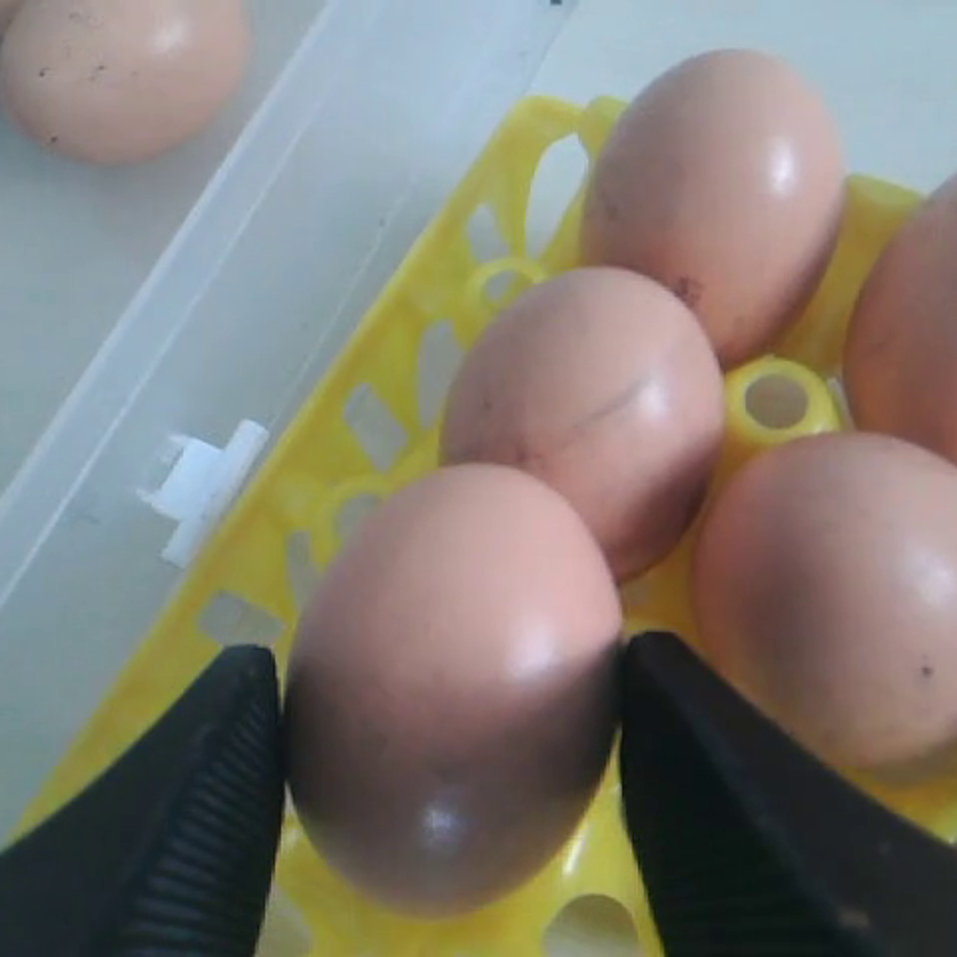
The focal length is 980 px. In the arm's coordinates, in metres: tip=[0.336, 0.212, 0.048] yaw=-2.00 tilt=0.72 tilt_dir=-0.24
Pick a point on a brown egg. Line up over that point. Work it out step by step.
Brown egg: at (453, 599)
Going straight down, the gripper lands at: (448, 716)
Offset right in the image ≈ 0.003 m
Offset up in the image ≈ 0.011 m
Image right, in the arm's axes = (cos(yaw), sin(yaw)) = (cos(-2.00), sin(-2.00)) = (-0.416, -0.909)
Image up, in the arm's axes = (-sin(yaw), cos(yaw)) = (0.909, -0.416)
Move = offset right · image right + offset up · image up = 0.003 · (-0.416, -0.909) + 0.011 · (0.909, -0.416) = (0.009, -0.007) m
Target = tip + move = (0.336, 0.212) + (0.009, -0.007) = (0.345, 0.205) m
Distance to move = √(0.009² + (-0.007)²) = 0.011 m
Lined up already (within 0.02 m)? 0.011 < 0.02, so yes
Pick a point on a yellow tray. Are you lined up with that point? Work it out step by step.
Yellow tray: at (325, 525)
Going straight down, the gripper lands at: (448, 716)
Offset right in the image ≈ -0.024 m
Offset up in the image ≈ 0.032 m
Image right, in the arm's axes = (cos(yaw), sin(yaw)) = (cos(-2.00), sin(-2.00)) = (-0.416, -0.909)
Image up, in the arm's axes = (-sin(yaw), cos(yaw)) = (0.909, -0.416)
Move = offset right · image right + offset up · image up = -0.024 · (-0.416, -0.909) + 0.032 · (0.909, -0.416) = (0.039, 0.009) m
Target = tip + move = (0.336, 0.212) + (0.039, 0.009) = (0.375, 0.221) m
Distance to move = √(0.039² + 0.009²) = 0.040 m
Lined up (within 0.02 m)? 0.040 ≥ 0.02, so no
